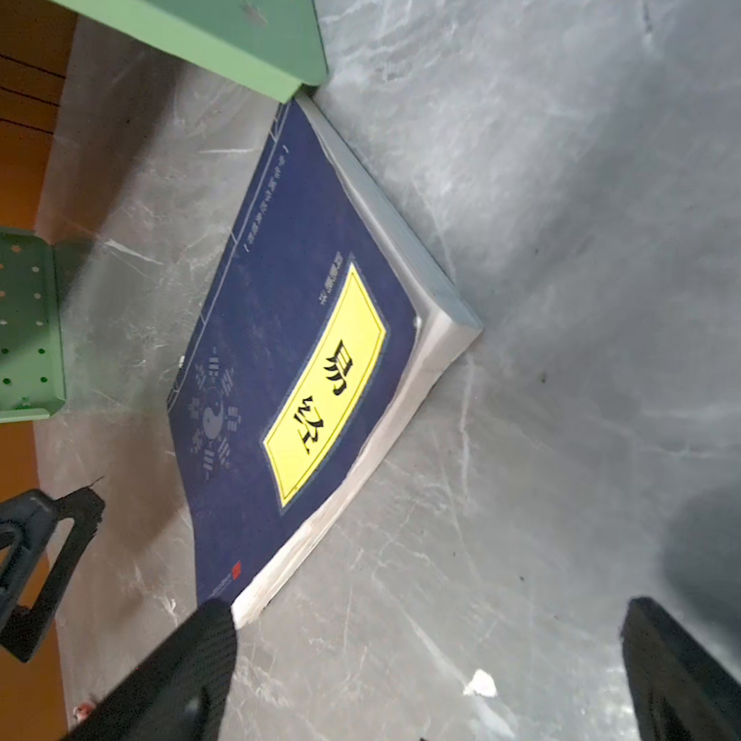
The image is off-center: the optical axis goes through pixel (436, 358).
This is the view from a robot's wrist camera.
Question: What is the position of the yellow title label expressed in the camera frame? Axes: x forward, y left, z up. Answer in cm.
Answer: (17.2, 3.9, -1.8)

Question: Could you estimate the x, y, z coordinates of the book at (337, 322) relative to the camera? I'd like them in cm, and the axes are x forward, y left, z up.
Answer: (16.4, 3.1, 1.1)

